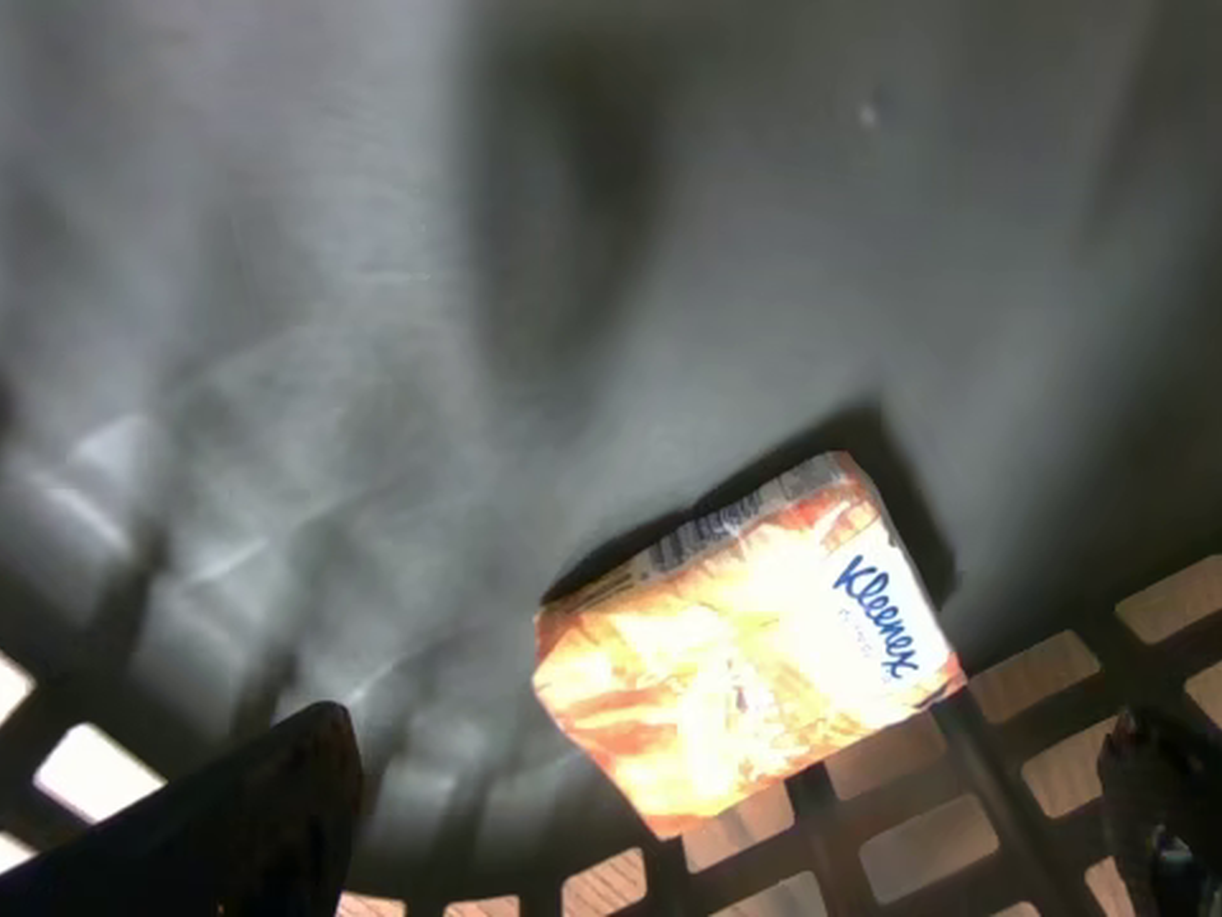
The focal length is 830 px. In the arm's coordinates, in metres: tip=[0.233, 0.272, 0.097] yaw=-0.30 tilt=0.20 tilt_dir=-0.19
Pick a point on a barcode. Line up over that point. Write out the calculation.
Barcode: at (721, 523)
Spot straight below the gripper: (643, 461)
Error right in the picture: about 0.014 m
Error up in the picture: about -0.010 m
Picture right, in the arm's axes = (cos(yaw), sin(yaw)) = (cos(-0.30), sin(-0.30)) = (0.955, -0.296)
Picture up, in the arm's axes = (-sin(yaw), cos(yaw)) = (0.296, 0.955)
Move = error right * picture right + error up * picture up = 0.014 * (0.955, -0.296) + (-0.010) * (0.296, 0.955) = (0.010, -0.014) m
New position = tip + move = (0.233, 0.272) + (0.010, -0.014) = (0.243, 0.258) m
Length of the move = sqrt(0.010^2 + (-0.014)^2) = 0.017 m
Lined up already (within 0.02 m)? 0.017 < 0.02, so yes
